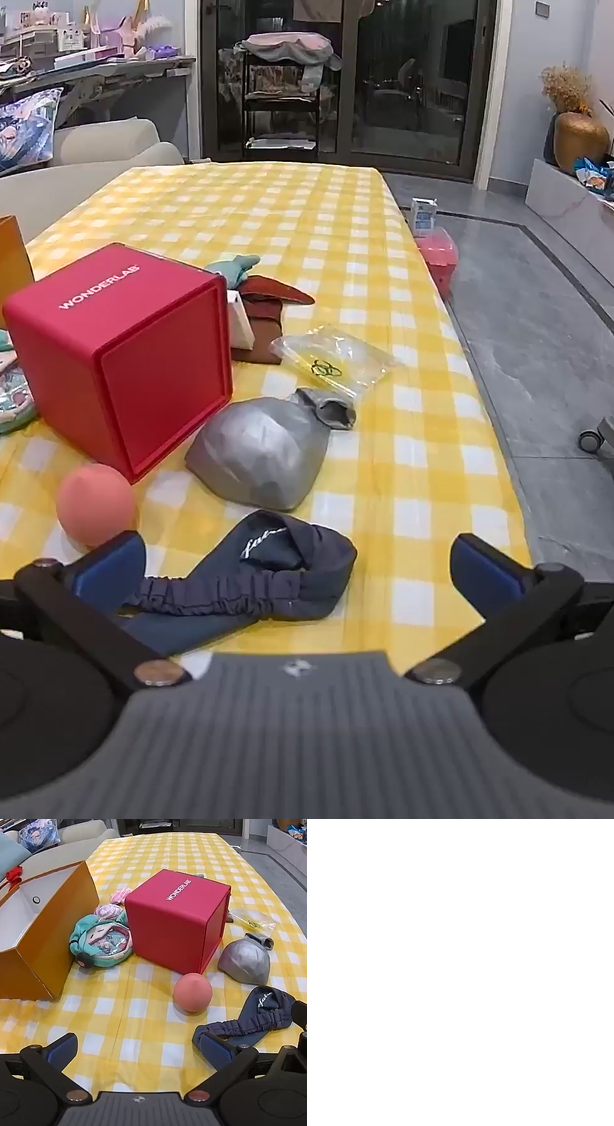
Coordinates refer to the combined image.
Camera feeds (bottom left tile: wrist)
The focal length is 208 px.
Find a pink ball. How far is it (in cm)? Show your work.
Location: (193, 992)
Endpoints: (174, 986), (211, 998)
Size in pixels = √((211 − 174)² + (998 − 986)²) = 39 px
Actual size ≈ 5.3 cm
Depth = focal length × actual size / size in pixels = 208 × 5.3 / 39 = 28.3 cm
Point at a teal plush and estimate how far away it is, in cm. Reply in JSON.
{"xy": [100, 945], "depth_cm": 35.6}
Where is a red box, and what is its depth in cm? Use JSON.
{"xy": [174, 920], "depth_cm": 24.8}
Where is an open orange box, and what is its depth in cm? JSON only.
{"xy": [18, 945], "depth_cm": 23.2}
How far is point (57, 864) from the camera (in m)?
0.78
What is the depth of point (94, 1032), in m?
0.29
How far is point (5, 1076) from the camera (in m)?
0.06
